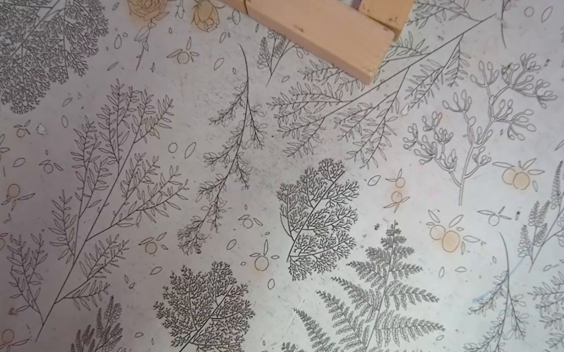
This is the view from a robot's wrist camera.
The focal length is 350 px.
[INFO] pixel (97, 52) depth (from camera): 24.7cm
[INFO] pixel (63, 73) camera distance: 24.7cm
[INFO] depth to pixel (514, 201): 21.0cm
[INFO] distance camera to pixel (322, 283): 21.6cm
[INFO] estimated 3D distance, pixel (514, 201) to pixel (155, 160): 23.0cm
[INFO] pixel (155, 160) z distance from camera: 23.5cm
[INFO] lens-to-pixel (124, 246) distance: 23.1cm
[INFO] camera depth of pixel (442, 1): 22.9cm
